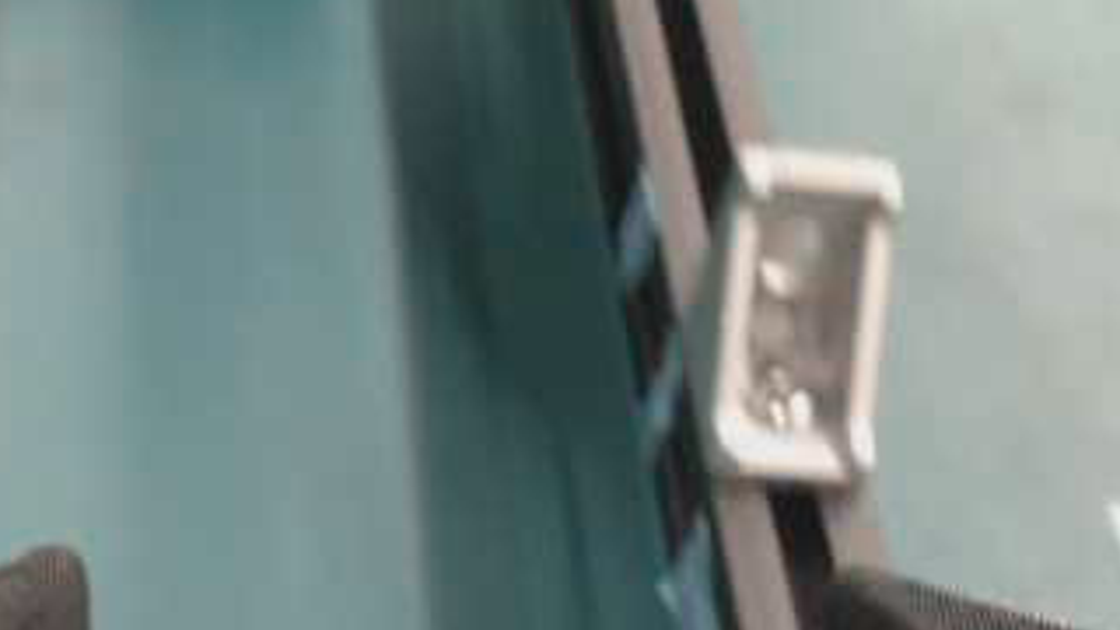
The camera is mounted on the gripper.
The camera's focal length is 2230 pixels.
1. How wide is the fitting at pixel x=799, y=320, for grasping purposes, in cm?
2 centimetres.
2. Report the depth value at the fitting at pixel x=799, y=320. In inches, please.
11 inches.
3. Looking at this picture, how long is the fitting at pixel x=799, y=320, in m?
0.04 metres.
